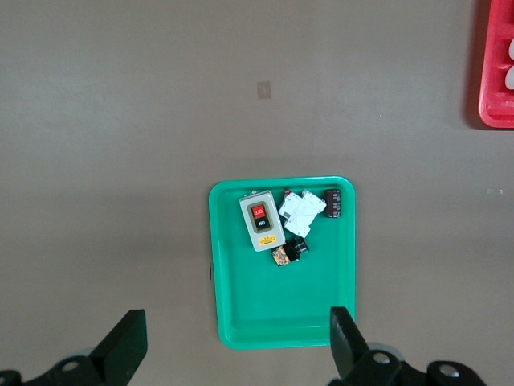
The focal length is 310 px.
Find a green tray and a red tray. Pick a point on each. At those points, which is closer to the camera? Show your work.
Green tray: pixel (270, 305), depth ~ 62.0 cm
Red tray: pixel (496, 98), depth ~ 55.2 cm
Compare the depths: 55.2 < 62.0
Closer to the camera: red tray
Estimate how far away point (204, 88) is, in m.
0.549
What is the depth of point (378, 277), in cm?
61.3
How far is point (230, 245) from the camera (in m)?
0.597
